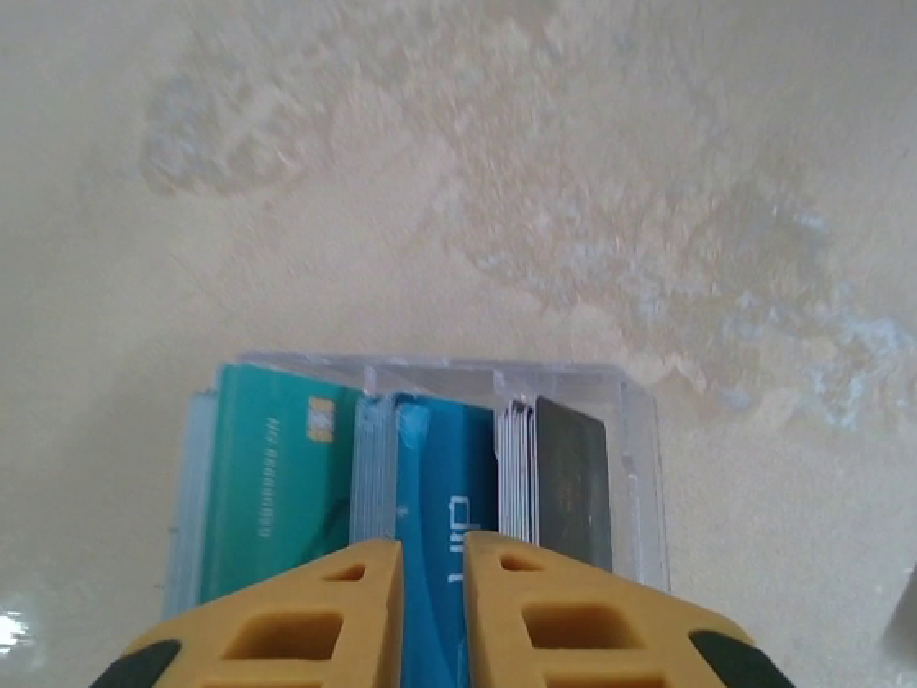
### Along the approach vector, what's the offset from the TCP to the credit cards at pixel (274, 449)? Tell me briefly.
2 inches in the pointing direction.

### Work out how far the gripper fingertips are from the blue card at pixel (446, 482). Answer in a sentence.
That's about 3 inches.

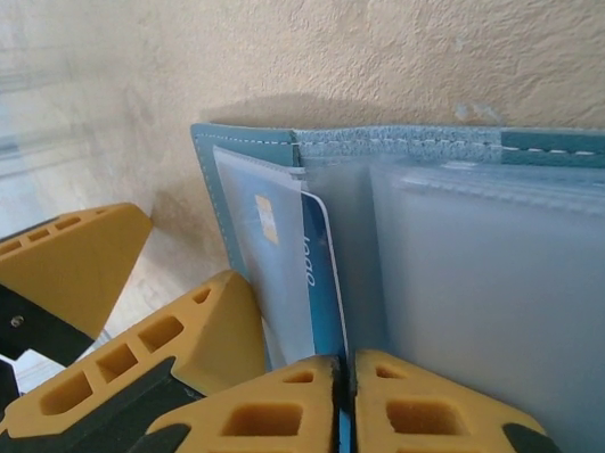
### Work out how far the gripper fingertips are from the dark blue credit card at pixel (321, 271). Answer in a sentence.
That's about 1 inch.

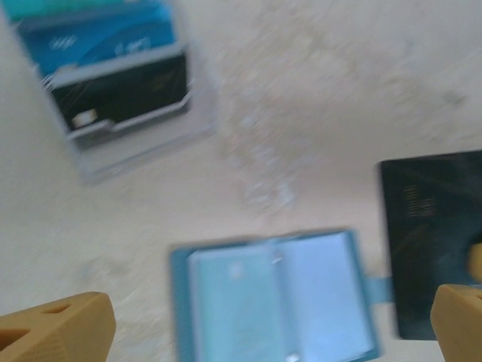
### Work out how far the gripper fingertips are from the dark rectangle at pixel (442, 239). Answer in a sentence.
That's about 4 inches.

